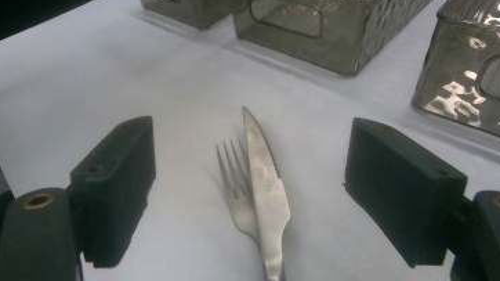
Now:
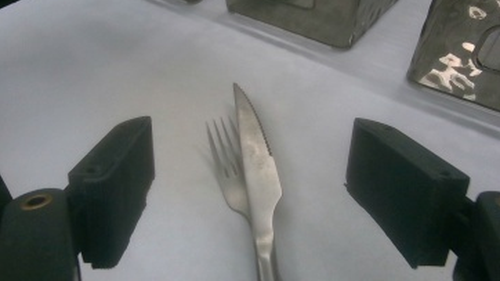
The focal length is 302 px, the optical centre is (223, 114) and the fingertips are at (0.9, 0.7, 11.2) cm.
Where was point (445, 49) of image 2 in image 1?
[448, 77]
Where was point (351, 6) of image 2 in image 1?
[356, 35]
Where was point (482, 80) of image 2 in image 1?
[486, 108]
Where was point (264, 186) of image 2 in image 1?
[273, 208]
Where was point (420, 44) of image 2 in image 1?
[424, 72]
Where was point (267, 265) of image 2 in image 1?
out of view
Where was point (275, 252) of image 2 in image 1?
[284, 274]
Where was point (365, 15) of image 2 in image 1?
[370, 44]
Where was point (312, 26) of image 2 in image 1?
[319, 54]
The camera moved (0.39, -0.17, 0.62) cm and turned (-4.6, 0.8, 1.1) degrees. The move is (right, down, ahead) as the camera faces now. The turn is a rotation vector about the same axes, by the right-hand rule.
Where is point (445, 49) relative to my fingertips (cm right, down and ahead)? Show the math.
Same point in image 1: (448, 77)
Lens distortion: small
Corrected for the turn = (448, 77) rotated by (4.6, -0.8, -1.1) degrees = (444, 48)
Shift in x = 444 − 445 = -1 px, too small to triangulate
Depth by eye ≈ 19.4 cm
Right of the camera ≈ 14.5 cm
Down from the camera ≈ -4.3 cm
From the fingertips = (right, down, depth) − fingertips = (14.5, -4.3, 19.4) − (0.9, 0.7, 11.2) = (13.6, -5.0, 8.2) cm
If I closed now, would that point be between the fingertips? no
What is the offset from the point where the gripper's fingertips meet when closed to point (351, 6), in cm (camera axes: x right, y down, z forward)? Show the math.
Same point in image 1: (356, 35)
Lens distortion: small
Corrected for the turn = (356, 35) rotated by (4.6, -0.8, -1.1) degrees = (352, 6)
Shift in x = 352 − 351 = 1 px, too small to triangulate
Depth by eye ≈ 23.3 cm
Right of the camera ≈ 10.0 cm
Down from the camera ≈ -8.5 cm
From the fingertips = (right, down, depth) − fingertips = (10.0, -8.5, 23.3) − (0.9, 0.7, 11.2) = (9.1, -9.2, 12.1) cm
If I closed now, would that point be between the fingertips? no
